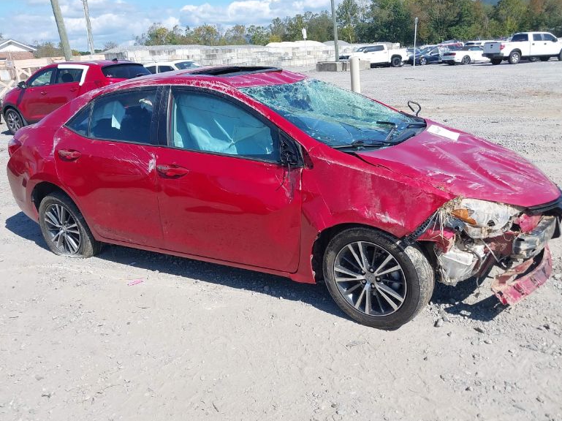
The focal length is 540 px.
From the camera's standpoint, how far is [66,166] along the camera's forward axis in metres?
4.98

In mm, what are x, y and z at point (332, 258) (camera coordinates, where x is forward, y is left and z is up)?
(3787, -367, -338)

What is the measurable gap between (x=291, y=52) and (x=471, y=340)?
4602 cm

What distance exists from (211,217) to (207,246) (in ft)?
0.89

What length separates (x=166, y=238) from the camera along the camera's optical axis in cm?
451

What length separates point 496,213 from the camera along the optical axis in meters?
3.41

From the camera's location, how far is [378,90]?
20.8 metres

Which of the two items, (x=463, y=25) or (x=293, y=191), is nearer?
(x=293, y=191)

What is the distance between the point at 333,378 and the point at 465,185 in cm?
148

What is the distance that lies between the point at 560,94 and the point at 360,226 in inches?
565

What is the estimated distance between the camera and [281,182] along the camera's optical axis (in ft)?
12.6

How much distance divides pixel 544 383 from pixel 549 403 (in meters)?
0.18

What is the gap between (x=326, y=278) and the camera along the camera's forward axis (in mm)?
3878

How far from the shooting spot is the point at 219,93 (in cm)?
418

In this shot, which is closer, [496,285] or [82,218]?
[496,285]

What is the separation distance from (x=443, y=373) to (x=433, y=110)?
37.4 ft

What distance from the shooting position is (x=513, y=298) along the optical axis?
353 centimetres

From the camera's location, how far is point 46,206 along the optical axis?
5.34 m

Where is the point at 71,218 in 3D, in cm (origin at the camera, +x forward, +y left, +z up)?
(529, 205, -8)

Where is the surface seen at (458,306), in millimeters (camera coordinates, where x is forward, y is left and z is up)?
(3959, -1314, -711)

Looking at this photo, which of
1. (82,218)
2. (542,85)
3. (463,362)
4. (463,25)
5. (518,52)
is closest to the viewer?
(463,362)

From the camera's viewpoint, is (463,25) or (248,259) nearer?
(248,259)

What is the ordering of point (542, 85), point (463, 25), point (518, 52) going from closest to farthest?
point (542, 85) < point (518, 52) < point (463, 25)
